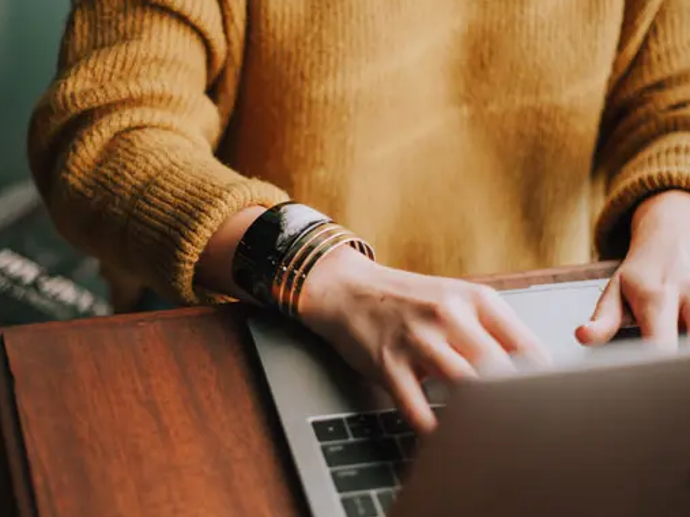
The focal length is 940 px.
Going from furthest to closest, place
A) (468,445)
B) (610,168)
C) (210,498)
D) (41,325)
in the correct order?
(610,168), (41,325), (210,498), (468,445)

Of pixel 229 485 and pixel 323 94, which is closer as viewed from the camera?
pixel 229 485

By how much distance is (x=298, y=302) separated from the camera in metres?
0.66

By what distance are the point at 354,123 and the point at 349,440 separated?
43 centimetres

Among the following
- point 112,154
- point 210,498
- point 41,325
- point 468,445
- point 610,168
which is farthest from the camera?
point 610,168

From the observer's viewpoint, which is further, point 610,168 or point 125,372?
point 610,168

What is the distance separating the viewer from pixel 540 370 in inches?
14.7

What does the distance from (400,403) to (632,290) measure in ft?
0.74

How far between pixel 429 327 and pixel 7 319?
0.98 m

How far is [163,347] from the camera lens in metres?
0.64

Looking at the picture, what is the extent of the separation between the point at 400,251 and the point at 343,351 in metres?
0.41

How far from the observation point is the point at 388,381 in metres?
0.61

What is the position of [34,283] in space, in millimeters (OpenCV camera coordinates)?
(-485, 39, 1478)

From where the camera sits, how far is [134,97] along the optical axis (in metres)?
0.79

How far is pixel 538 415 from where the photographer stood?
39cm

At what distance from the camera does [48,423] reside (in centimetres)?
57

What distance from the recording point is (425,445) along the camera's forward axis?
15.4 inches

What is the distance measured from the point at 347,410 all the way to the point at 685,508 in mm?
212

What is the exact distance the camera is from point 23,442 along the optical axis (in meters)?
0.56

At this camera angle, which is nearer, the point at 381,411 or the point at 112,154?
the point at 381,411

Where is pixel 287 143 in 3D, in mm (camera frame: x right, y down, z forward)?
(-56, -113, 928)

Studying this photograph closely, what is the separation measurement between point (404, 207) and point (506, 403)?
25.4 inches

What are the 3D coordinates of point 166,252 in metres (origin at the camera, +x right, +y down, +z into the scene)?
(-0.14, 0.00, 0.72)
